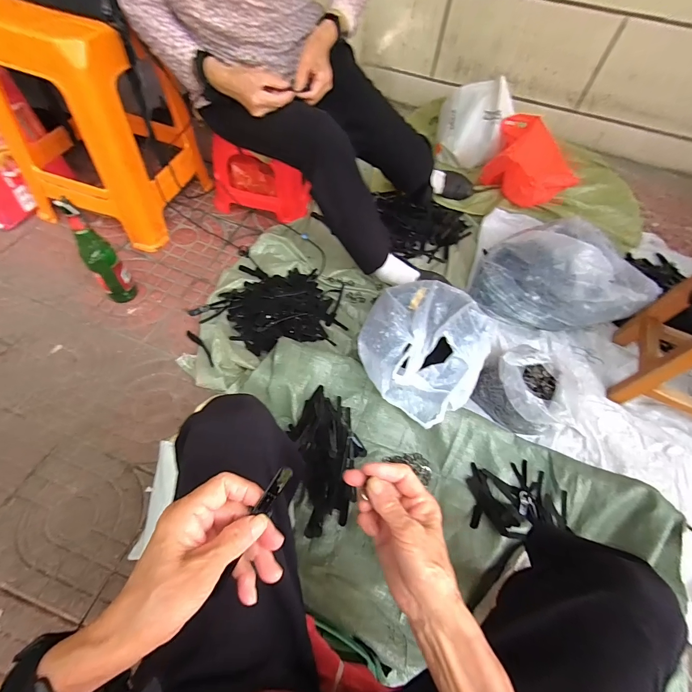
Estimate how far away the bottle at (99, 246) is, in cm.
82.4
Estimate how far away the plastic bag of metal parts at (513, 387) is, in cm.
81.3
